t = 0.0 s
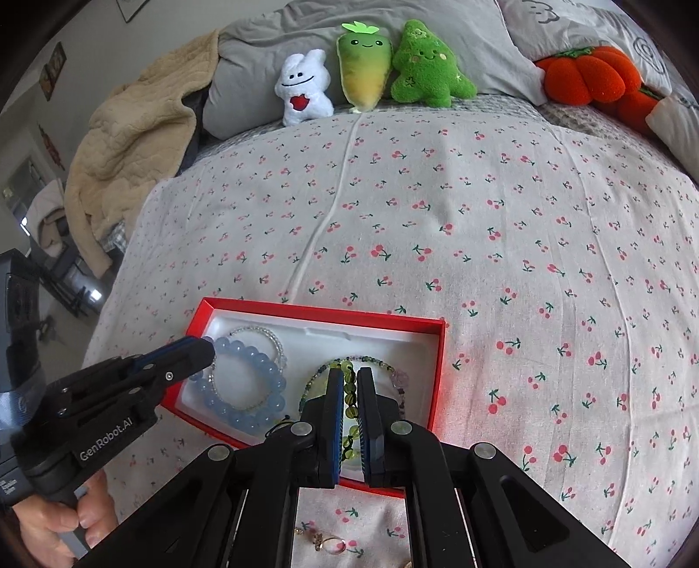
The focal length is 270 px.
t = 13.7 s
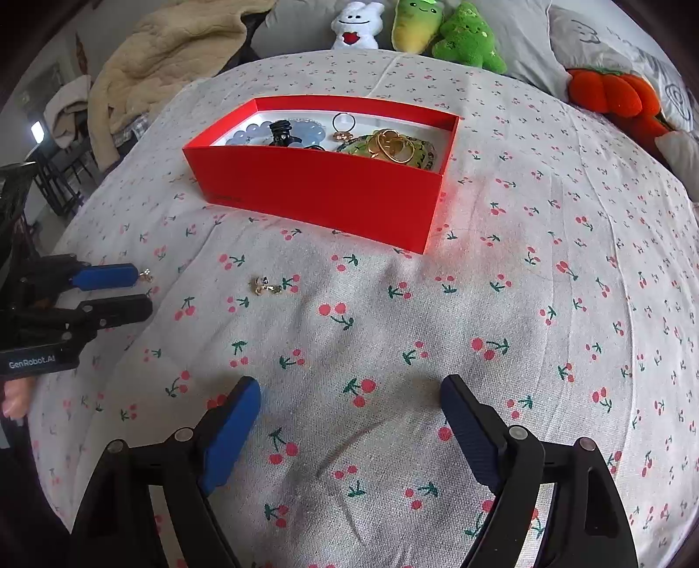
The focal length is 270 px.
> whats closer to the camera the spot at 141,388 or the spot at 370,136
the spot at 141,388
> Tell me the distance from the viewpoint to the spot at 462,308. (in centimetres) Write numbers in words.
thirteen centimetres
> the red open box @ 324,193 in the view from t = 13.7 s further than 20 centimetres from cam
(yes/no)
no
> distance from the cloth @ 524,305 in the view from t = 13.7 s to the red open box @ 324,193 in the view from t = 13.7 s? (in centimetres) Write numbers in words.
thirteen centimetres
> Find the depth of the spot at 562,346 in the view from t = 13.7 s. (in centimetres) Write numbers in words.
eleven centimetres
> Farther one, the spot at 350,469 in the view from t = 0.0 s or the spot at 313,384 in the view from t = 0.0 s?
the spot at 313,384 in the view from t = 0.0 s
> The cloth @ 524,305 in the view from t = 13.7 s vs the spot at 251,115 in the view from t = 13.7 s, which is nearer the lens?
the cloth @ 524,305 in the view from t = 13.7 s
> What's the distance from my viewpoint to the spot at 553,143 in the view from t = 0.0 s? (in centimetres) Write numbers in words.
twenty-three centimetres
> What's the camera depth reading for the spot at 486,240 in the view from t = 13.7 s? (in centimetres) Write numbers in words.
fifteen centimetres
